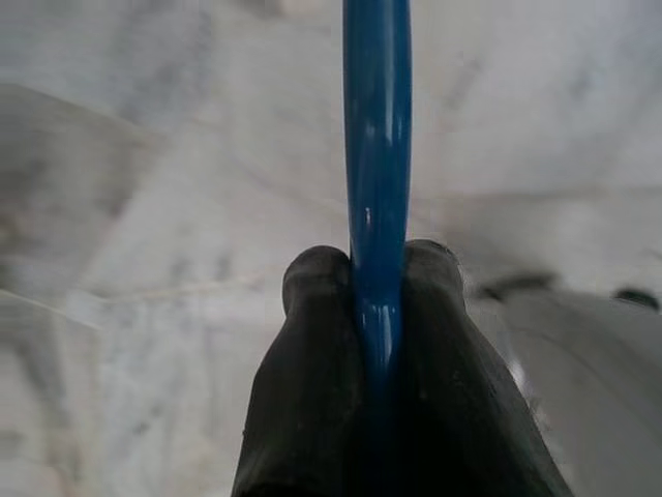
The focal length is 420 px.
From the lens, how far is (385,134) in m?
0.068

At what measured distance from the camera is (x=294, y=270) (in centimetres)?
9.2

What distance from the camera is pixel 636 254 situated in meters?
0.633

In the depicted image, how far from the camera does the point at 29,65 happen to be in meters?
0.815

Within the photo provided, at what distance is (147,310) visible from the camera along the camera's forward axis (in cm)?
67.3

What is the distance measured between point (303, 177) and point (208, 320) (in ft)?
0.906

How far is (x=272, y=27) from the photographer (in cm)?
59.5

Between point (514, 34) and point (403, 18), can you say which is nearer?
point (403, 18)

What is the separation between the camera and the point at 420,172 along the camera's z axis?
2.030ft

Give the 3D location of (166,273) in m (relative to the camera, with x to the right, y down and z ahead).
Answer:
(-0.271, 0.036, 0.661)

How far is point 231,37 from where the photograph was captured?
599 mm

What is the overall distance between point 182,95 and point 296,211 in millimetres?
246

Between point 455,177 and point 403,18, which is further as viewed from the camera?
point 455,177

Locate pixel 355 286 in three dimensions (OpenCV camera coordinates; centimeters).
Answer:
(0.4, 0.6, 7.3)

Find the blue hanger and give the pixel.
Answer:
[378,156]

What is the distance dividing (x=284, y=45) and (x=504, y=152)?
360 mm

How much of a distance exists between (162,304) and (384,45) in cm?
67.8
